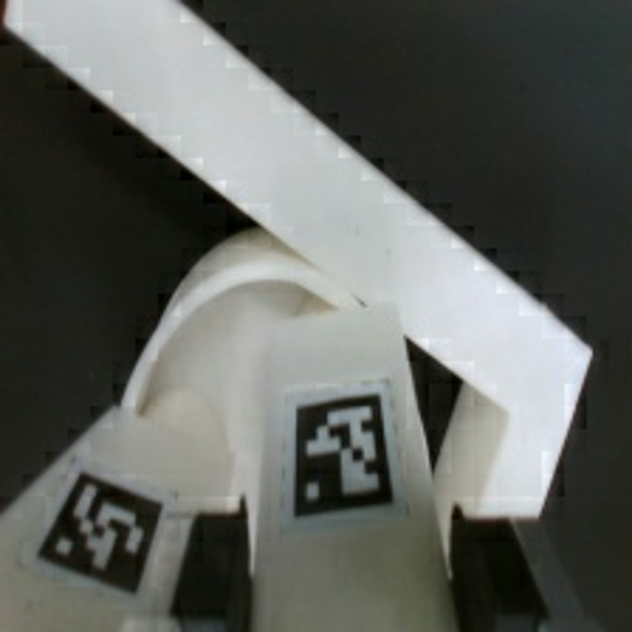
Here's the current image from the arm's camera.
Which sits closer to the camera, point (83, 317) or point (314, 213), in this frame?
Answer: point (314, 213)
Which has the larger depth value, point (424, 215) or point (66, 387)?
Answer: point (66, 387)
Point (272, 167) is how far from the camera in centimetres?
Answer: 12.1
